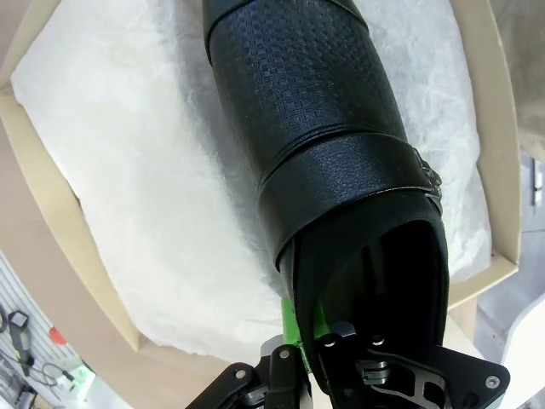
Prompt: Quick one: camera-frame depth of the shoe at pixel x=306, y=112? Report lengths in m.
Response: The depth is 0.103 m.

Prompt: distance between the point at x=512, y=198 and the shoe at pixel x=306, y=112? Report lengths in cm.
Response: Somewhere around 21.4 cm.

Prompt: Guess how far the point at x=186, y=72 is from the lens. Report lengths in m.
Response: That's 0.151 m.

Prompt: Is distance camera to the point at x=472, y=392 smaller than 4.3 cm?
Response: Nope

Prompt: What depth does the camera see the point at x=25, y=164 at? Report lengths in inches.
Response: I'd estimate 9.2 in.

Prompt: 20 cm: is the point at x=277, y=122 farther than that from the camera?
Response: Nope

